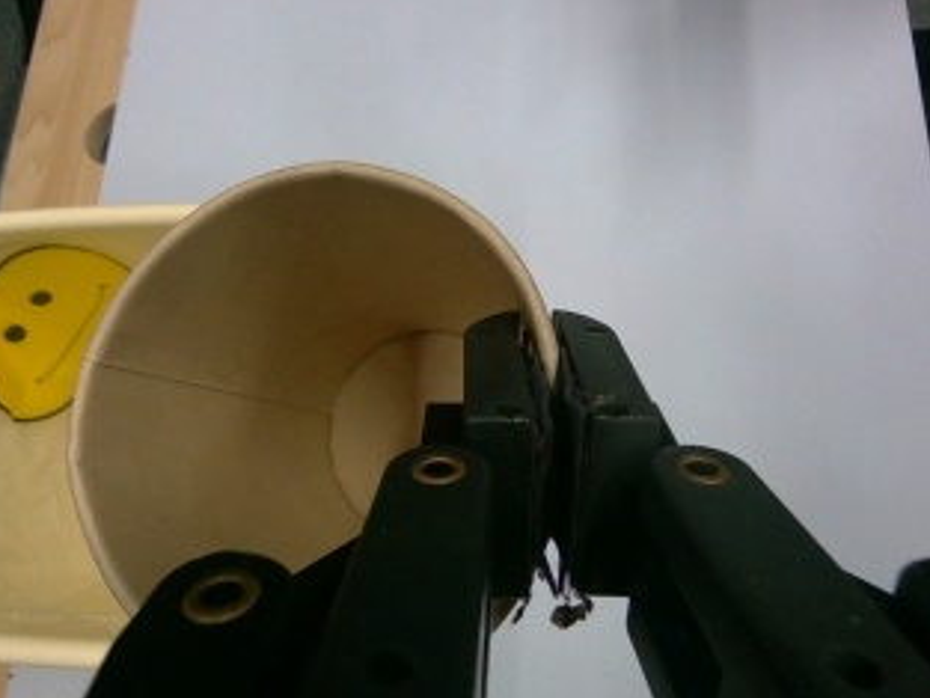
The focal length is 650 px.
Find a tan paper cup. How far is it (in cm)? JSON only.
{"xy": [277, 351], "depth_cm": 16.6}
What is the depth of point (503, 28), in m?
0.41
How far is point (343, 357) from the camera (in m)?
0.18
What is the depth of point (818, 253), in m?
0.34
